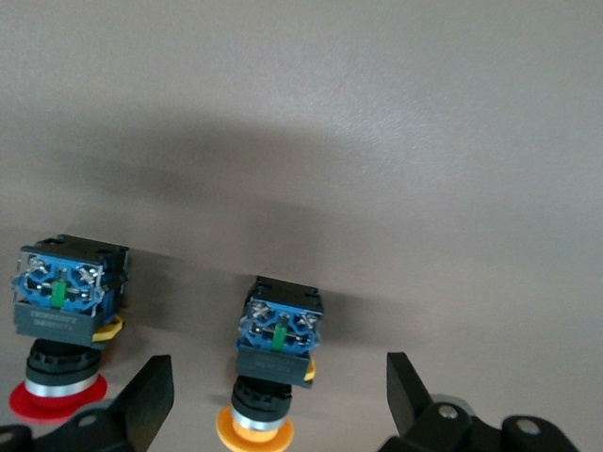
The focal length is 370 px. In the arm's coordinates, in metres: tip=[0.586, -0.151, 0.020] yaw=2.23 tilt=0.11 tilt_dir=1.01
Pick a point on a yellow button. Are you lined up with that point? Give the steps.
Yellow button: pixel (273, 363)
Going straight down, the gripper lands at: (279, 354)
Error right in the picture ≈ -0.003 m
Error up in the picture ≈ -0.004 m
Picture right, in the arm's axes = (cos(yaw), sin(yaw)) = (cos(2.23), sin(2.23)) = (-0.612, 0.790)
Picture up, in the arm's axes = (-sin(yaw), cos(yaw)) = (-0.790, -0.612)
Move = error right × picture right + error up × picture up = -0.003 × (-0.612, 0.790) + (-0.004) × (-0.790, -0.612) = (0.005, 0.000) m
Goal = tip + move = (0.586, -0.151) + (0.005, 0.000) = (0.591, -0.151) m
Distance to move = √(0.005² + 0.000²) = 0.005 m
Lined up (within 0.02 m)? 0.005 < 0.02, so yes
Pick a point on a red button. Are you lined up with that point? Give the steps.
Red button: pixel (57, 363)
Going straight down, the gripper lands at: (279, 354)
Error right in the picture ≈ -0.100 m
Error up in the picture ≈ -0.001 m
Picture right, in the arm's axes = (cos(yaw), sin(yaw)) = (cos(2.23), sin(2.23)) = (-0.612, 0.790)
Picture up, in the arm's axes = (-sin(yaw), cos(yaw)) = (-0.790, -0.612)
Move = error right × picture right + error up × picture up = -0.100 × (-0.612, 0.790) + (-0.001) × (-0.790, -0.612) = (0.062, -0.078) m
Goal = tip + move = (0.586, -0.151) + (0.062, -0.078) = (0.648, -0.229) m
Distance to move = √(0.062² + (-0.078)²) = 0.100 m
Lined up (within 0.02 m)? 0.100 ≥ 0.02, so no
